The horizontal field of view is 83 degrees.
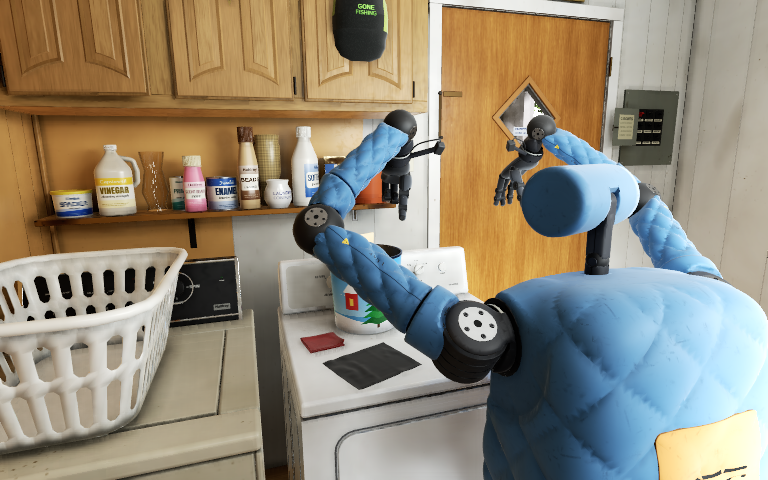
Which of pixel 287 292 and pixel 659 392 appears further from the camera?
pixel 287 292

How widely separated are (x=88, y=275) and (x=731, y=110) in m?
2.816

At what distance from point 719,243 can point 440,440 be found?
2.028 meters

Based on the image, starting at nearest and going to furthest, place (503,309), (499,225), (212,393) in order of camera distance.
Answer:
(503,309), (212,393), (499,225)

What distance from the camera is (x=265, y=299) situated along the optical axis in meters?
1.860

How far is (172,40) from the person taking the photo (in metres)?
1.303

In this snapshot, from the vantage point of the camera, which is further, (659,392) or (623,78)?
(623,78)

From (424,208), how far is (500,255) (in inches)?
19.14

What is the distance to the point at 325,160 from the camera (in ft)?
5.865

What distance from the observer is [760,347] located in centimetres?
62.0

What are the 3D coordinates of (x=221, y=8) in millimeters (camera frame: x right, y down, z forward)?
(-494, -704, 1326)

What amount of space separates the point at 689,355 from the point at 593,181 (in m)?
0.276

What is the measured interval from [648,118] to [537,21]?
0.819 m

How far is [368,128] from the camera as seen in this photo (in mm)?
1861

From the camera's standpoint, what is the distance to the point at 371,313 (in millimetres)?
1281

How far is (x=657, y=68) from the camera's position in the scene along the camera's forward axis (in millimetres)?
2263

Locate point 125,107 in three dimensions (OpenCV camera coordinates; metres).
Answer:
(-0.779, -0.399, 1.314)

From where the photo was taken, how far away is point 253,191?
1.618 meters

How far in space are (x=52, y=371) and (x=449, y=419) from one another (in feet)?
3.214

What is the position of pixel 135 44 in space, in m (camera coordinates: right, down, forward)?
(-0.704, -0.554, 1.235)

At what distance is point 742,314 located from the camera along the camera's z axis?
0.619 meters

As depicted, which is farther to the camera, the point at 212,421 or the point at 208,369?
the point at 208,369

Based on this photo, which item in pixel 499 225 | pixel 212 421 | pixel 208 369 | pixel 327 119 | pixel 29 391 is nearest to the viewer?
pixel 29 391
